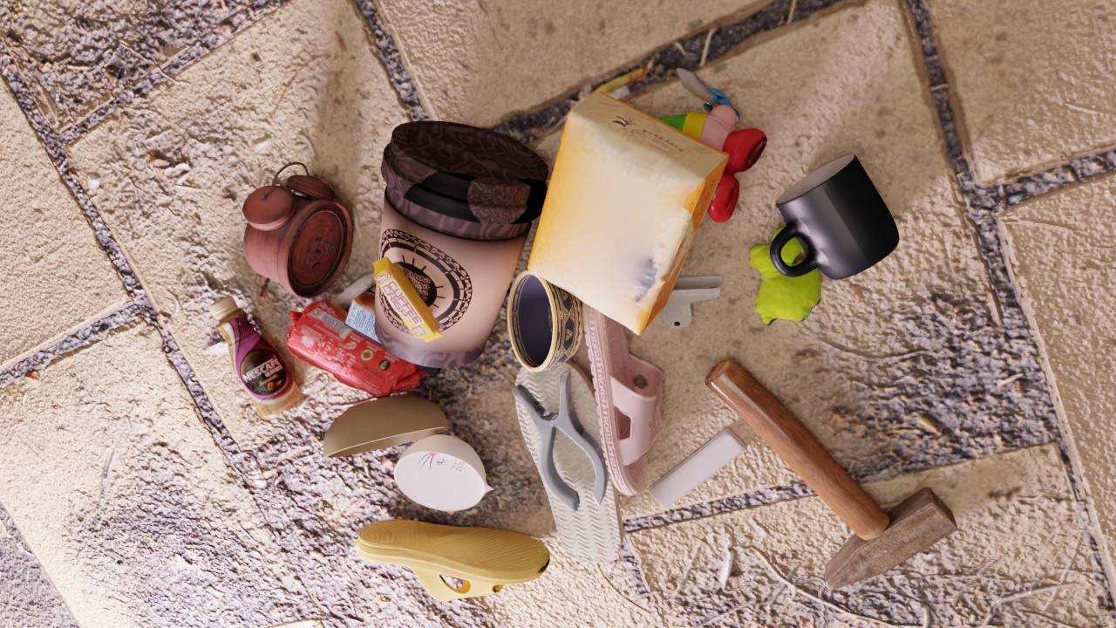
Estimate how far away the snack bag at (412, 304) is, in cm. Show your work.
Edge pixels: (376, 260), (432, 341)
Real size ≈ 9.8 cm
Size in pixels = √((432 − 376)² + (341 − 260)²) = 98 px
Focal length ≈ 800 px
Distance from the camera = focal length × real size ÷ size in pixels = 800 × 9.8 ÷ 98 = 80.0 cm
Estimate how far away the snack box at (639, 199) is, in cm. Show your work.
Edge pixels: (657, 119), (577, 297)
Real size ≈ 19.2 cm
Size in pixels = √((657 − 577)² + (297 − 119)²) = 195 px
Distance from the camera = focal length × real size ÷ size in pixels = 800 × 19.2 ÷ 195 = 78.8 cm
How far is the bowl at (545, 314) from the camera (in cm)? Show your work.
Edge pixels: (529, 271), (529, 370)
Real size ≈ 11.1 cm
Size in pixels = 370 − 271 = 99 px
Distance from the camera = focal length × real size ÷ size in pixels = 800 × 11.1 ÷ 99 = 89.7 cm
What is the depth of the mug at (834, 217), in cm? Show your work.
Edge pixels: (772, 263), (882, 198)
Real size ≈ 12.3 cm
Size in pixels = √((882 − 772)² + (263 − 198)²) = 128 px
Distance from the camera = focal length × real size ÷ size in pixels = 800 × 12.3 ÷ 128 = 76.9 cm
